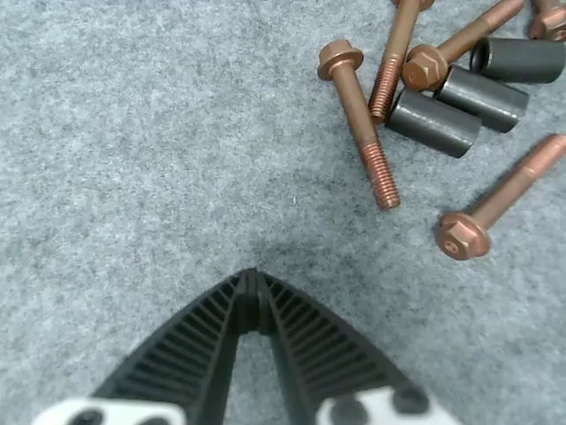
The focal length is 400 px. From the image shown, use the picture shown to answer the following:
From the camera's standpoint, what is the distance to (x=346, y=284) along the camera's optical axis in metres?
0.157

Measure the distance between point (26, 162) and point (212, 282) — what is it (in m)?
0.094

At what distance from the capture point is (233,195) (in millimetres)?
167

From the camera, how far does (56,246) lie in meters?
0.158

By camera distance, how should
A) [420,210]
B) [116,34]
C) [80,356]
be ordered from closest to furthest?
[80,356] < [420,210] < [116,34]

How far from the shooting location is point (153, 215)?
0.163m

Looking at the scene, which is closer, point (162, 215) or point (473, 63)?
point (162, 215)

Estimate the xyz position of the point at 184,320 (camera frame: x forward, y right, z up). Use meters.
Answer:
(0.104, -0.025, -0.028)

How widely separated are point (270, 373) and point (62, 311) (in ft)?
0.266

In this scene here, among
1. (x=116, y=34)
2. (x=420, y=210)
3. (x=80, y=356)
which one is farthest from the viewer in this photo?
(x=116, y=34)

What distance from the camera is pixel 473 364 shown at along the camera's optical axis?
15.0 centimetres

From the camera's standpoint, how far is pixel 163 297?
0.153 metres

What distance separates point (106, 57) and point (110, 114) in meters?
0.030

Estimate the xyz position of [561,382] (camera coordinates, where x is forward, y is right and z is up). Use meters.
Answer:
(0.149, 0.105, -0.064)

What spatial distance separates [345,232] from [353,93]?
5.9 centimetres

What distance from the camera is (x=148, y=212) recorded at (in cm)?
16.3

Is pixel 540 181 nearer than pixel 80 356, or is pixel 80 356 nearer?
pixel 80 356

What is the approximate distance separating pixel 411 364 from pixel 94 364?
11.7 centimetres

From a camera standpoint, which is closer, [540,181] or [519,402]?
[519,402]

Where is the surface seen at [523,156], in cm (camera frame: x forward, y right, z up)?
(17.6, 10.6, 2.5)

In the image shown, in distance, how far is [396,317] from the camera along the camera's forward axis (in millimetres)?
155

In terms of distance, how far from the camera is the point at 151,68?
18.3 cm

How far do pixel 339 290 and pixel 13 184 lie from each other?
14.0cm
